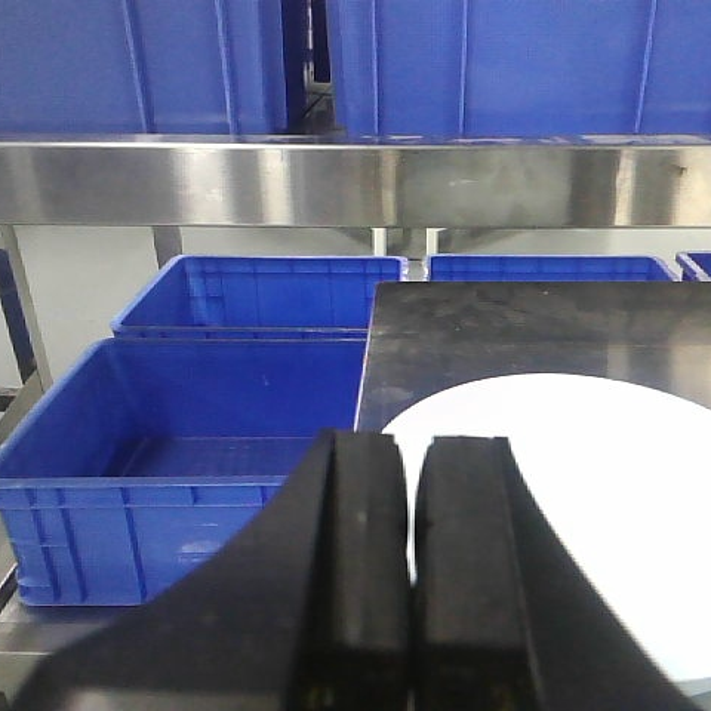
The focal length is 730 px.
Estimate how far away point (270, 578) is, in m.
0.076
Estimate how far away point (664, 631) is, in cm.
24.4
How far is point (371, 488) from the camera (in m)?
0.101
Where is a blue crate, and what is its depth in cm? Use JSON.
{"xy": [162, 443], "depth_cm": 108.1}
